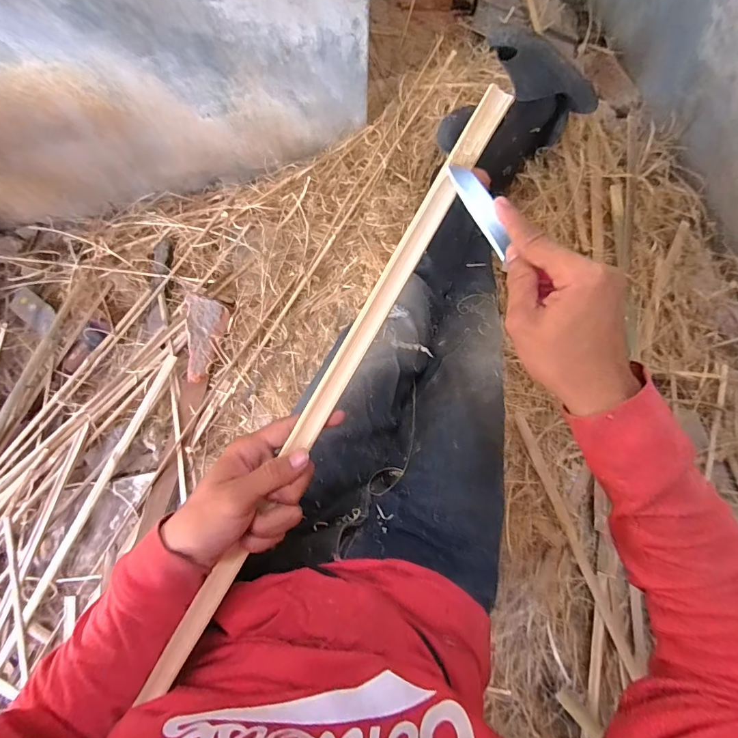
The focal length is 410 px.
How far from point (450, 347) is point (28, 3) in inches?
31.92

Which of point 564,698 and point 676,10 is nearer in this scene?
point 564,698

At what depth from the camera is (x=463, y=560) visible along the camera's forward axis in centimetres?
49.3

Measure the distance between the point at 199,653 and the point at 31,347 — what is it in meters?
0.861

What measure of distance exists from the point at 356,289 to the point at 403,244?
1.898 ft

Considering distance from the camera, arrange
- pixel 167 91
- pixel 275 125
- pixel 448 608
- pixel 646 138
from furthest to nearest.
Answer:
pixel 646 138 → pixel 275 125 → pixel 167 91 → pixel 448 608

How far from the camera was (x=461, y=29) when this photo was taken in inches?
40.81

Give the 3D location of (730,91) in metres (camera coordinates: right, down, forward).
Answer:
(0.722, -0.558, 0.828)

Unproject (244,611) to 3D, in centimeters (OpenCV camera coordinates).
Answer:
(-11.7, 22.4, 38.4)

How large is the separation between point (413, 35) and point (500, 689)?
5.029ft

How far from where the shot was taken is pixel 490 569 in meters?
0.513

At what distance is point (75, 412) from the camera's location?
83.9cm

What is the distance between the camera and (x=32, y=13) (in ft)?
1.839

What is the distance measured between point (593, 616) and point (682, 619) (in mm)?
558

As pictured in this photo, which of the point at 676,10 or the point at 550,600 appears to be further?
the point at 676,10

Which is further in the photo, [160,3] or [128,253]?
[128,253]

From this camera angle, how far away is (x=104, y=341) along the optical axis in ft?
2.843

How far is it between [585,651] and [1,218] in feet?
4.975

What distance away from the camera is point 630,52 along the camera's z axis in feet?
3.328

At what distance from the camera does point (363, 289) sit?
89.0 cm

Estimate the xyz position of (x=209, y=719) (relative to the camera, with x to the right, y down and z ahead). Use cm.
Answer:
(-12.1, 26.2, 31.4)

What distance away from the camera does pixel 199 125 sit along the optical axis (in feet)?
2.595

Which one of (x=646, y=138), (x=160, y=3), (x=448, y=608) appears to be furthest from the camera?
(x=646, y=138)
